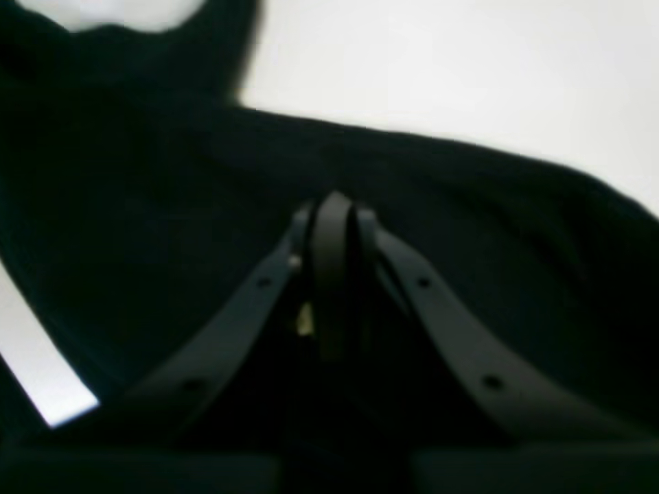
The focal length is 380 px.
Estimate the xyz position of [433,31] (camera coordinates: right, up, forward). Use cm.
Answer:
(4.5, 9.4, 16.1)

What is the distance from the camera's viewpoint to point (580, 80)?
0.139 m

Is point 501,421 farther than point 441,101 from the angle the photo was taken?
No

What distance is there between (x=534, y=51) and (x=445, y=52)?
35 millimetres

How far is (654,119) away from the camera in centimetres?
12.9

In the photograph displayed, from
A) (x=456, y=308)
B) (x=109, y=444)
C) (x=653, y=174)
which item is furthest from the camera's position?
(x=653, y=174)

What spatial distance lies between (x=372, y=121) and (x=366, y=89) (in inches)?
0.74

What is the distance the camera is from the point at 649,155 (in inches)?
5.10

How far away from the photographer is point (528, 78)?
0.479ft

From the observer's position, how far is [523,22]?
148 millimetres

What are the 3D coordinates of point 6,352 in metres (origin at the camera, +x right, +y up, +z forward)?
(-0.204, -0.067, 0.244)

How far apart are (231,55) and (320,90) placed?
0.050m

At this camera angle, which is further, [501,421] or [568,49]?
[568,49]

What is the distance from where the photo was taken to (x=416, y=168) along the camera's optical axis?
0.481ft

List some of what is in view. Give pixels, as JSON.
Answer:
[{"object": "T-shirt", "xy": [522, 241]}]

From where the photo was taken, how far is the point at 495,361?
0.197 feet

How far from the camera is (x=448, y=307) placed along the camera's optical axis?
7.5cm

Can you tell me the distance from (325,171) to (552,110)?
0.302 ft
